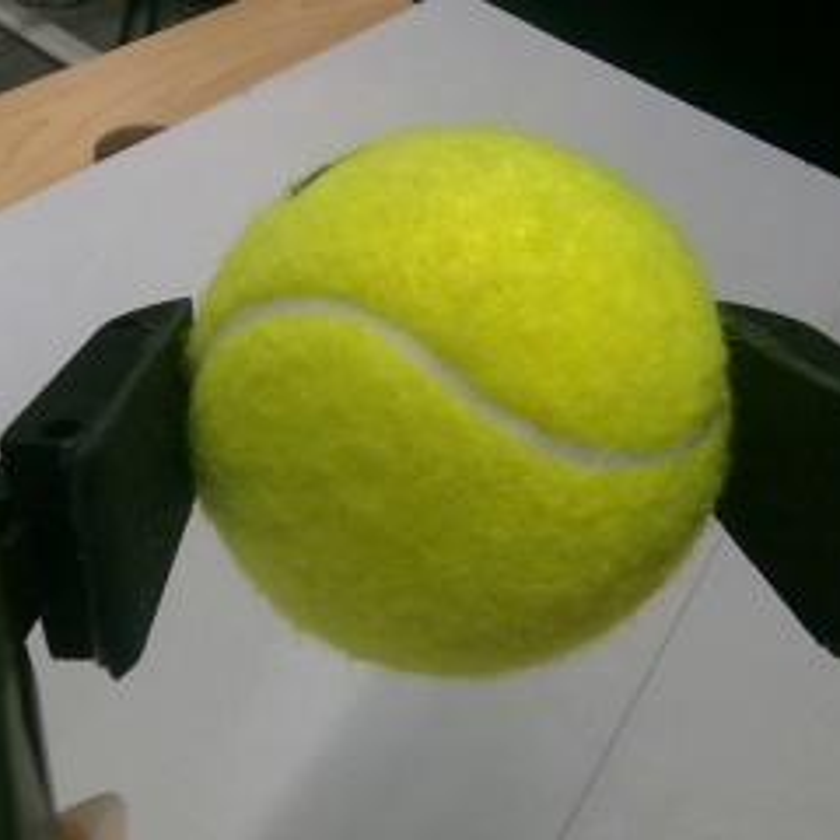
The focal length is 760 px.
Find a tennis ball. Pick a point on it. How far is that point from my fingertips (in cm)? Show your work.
Where the fingertips would meet: at (432, 387), depth ≈ 10.8 cm
Tennis ball: at (456, 425), depth ≈ 7.9 cm
Ahead = object depth - fingertip depth = 7.9 - 10.8 = -2.9 cm
Right of the fingertips ≈ 0.1 cm
Down from the fingertips ≈ 0.5 cm
Total distance = sqrt(ahead^2 + right^2 + down^2) = sqrt((-2.9)^2 + 0.1^2 + 0.5^2) = 2.9 cm
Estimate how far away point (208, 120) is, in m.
0.363
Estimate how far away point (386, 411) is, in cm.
8.0
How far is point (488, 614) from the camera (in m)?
0.087
